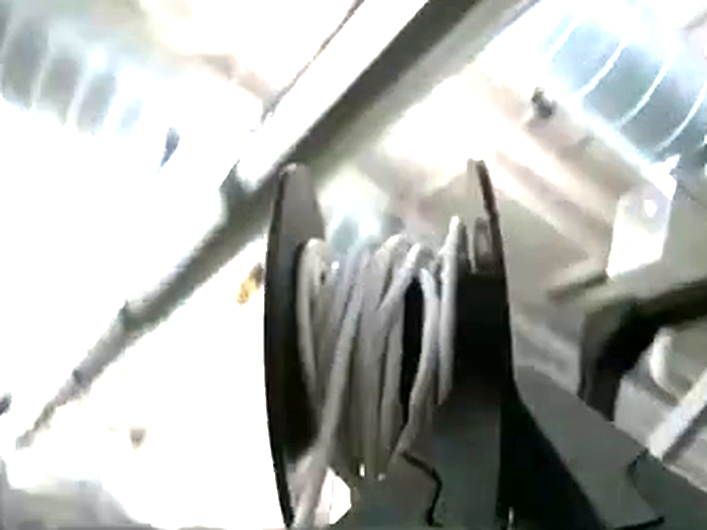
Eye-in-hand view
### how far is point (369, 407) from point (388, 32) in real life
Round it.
1.2 meters

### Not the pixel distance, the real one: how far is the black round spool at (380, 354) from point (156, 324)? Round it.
2.9 meters

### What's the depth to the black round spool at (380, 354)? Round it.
0.1 meters

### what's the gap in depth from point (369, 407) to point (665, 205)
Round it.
1.9 meters

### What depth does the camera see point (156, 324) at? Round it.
2.9 meters

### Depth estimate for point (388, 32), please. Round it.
1.2 meters

